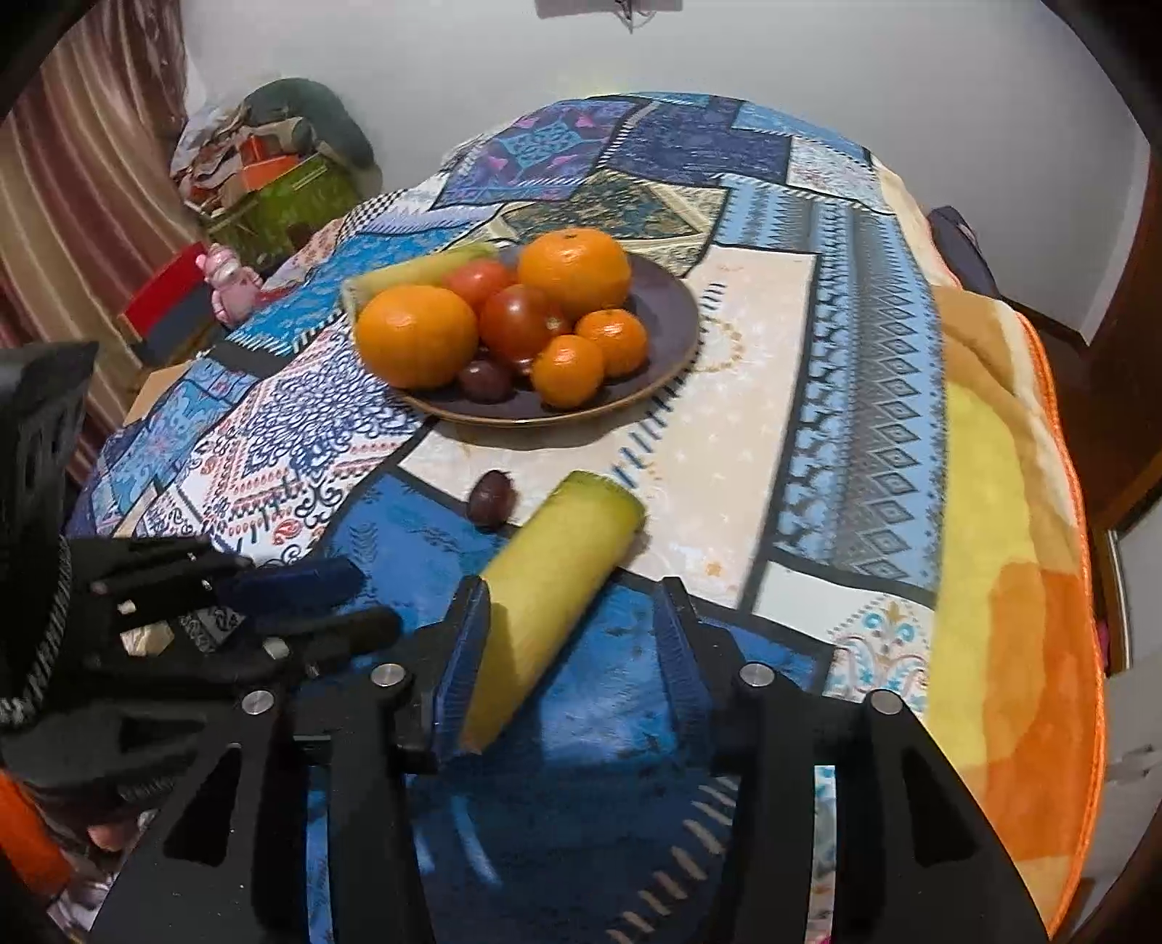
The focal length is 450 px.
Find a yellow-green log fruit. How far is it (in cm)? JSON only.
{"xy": [542, 582], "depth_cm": 14.0}
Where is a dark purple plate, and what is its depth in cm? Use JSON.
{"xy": [663, 303], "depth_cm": 26.2}
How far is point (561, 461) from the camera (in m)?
0.206
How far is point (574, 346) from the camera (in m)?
0.197
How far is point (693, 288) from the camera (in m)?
0.279
